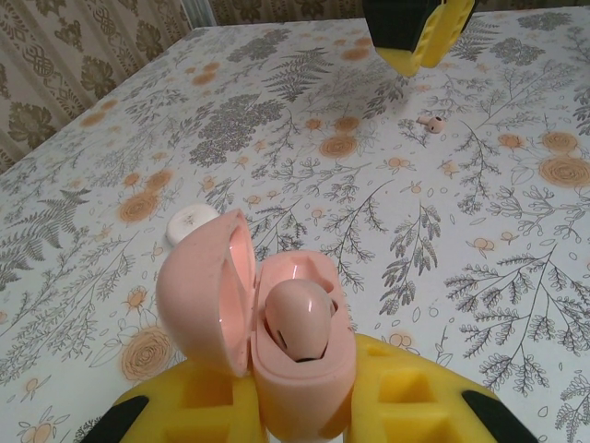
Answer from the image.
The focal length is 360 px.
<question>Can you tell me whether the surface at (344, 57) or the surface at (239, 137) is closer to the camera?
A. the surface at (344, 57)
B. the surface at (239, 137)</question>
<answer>B. the surface at (239, 137)</answer>
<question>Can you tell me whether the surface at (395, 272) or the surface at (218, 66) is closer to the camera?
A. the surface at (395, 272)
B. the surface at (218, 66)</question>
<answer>A. the surface at (395, 272)</answer>
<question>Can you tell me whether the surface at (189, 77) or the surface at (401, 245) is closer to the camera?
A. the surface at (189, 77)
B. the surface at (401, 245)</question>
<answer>B. the surface at (401, 245)</answer>
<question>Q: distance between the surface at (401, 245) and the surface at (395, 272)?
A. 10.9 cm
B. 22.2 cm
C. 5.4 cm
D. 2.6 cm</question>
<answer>D. 2.6 cm</answer>
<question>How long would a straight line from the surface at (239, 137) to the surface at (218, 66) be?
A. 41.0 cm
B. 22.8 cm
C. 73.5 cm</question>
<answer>B. 22.8 cm</answer>
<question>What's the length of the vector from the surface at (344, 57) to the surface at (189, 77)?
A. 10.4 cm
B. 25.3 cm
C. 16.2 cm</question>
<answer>B. 25.3 cm</answer>
